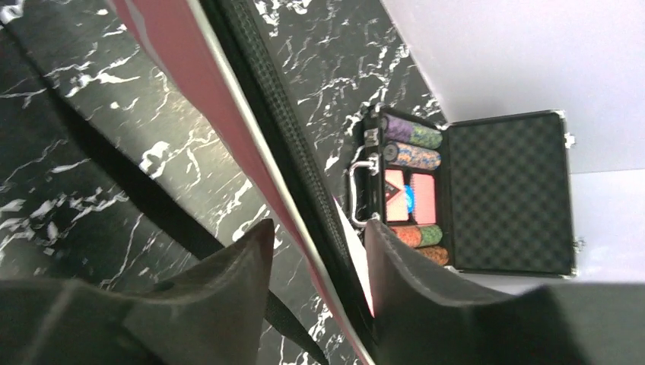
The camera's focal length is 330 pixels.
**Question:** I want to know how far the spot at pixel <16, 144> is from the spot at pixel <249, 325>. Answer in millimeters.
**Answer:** Roughly 292 millimeters.

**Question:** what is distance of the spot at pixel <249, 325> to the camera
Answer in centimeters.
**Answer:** About 10 centimeters.

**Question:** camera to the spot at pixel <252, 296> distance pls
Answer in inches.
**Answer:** It's roughly 4 inches from the lens.

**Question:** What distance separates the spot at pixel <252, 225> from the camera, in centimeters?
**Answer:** About 41 centimeters.

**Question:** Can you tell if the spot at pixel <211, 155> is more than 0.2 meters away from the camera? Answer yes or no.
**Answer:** Yes

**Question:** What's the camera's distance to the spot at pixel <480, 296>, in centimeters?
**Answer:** 7 centimeters.

